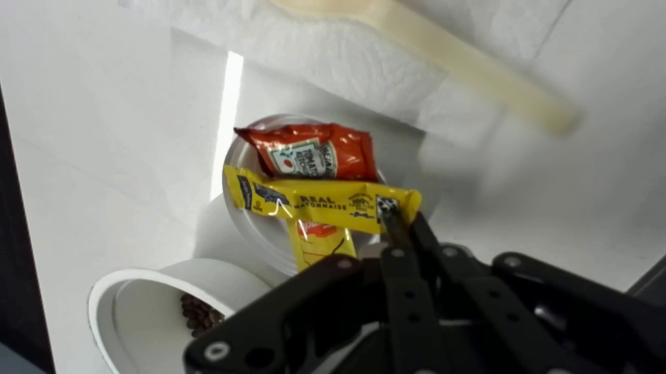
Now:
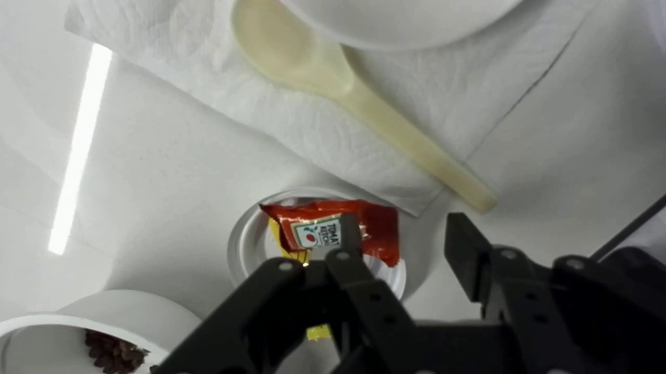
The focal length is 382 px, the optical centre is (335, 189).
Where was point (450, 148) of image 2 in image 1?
[505, 56]
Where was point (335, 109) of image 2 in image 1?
[361, 34]
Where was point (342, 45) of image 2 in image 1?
out of view
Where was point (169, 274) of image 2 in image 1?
[241, 243]
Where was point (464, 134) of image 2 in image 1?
[520, 34]
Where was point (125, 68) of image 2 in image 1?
[178, 40]
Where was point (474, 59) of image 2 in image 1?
out of view
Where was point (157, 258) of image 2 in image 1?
[228, 227]
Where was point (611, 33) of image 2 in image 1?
out of view
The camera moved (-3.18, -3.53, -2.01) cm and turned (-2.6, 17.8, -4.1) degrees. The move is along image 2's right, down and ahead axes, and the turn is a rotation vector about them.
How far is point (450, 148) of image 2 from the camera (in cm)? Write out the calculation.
Match in image 1: (505, 56)
Lens distortion: small
Without the rotation = (505, 56) rotated by (2.6, -17.8, 4.1) degrees = (387, 56)
Parallax in y = 56 − 148 = -92 px
Pixels from centre = 56 − 189 = -133 px
Depth = (focal length × move down − pixels from centre × move ahead) / parallax = (382 × (-3.53) − (-133) × (-2.01)) / (-92) = (-1348.46 − 267.33) / (-92) = -1615.79 / (-92) = 17.6 cm
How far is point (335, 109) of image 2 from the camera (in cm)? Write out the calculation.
Match in image 1: (361, 34)
Lens distortion: small
Without the rotation = (361, 34) rotated by (2.6, -17.8, 4.1) degrees = (252, 7)
Parallax in y = 7 − 109 = -102 px
Pixels from centre = 7 − 189 = -182 px
Depth = (focal length × move down − pixels from centre × move ahead) / parallax = (382 × (-3.53) − (-182) × (-2.01)) / (-102) = (-1348.46 − 365.82) / (-102) = -1714.28 / (-102) = 16.8 cm
